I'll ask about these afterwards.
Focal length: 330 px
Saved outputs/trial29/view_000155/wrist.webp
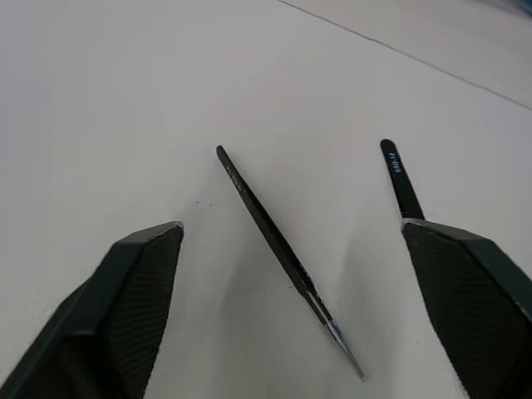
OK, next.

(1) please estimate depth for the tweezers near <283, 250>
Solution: 13.0 centimetres
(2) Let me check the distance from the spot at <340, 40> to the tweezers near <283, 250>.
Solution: 14.7 centimetres
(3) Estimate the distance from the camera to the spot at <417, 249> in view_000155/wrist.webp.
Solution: 9.3 centimetres
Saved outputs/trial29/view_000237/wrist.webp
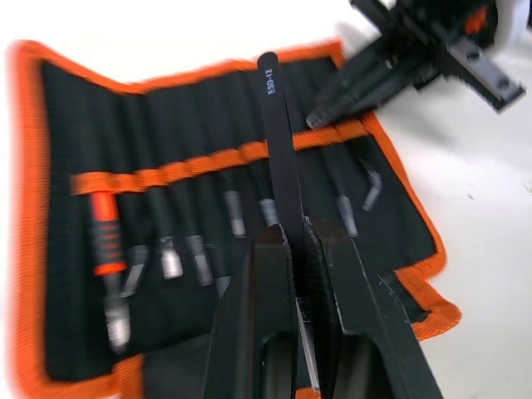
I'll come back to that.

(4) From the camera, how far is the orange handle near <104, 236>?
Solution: 15.9 centimetres
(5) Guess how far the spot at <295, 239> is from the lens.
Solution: 9.2 centimetres
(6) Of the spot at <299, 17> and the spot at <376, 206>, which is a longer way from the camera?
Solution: The spot at <299, 17>
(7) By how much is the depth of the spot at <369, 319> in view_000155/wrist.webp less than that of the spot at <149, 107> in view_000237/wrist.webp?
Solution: 7.2 centimetres
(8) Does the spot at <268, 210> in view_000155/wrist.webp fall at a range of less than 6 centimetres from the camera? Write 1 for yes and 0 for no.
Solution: 0
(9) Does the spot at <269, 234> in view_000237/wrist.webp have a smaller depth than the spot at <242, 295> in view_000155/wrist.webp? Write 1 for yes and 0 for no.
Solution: 1
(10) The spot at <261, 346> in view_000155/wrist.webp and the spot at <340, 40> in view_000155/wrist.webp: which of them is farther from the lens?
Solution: The spot at <340, 40> in view_000155/wrist.webp
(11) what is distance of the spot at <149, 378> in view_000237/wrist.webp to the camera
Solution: 13.8 centimetres
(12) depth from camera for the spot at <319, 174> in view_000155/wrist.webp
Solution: 15.0 centimetres
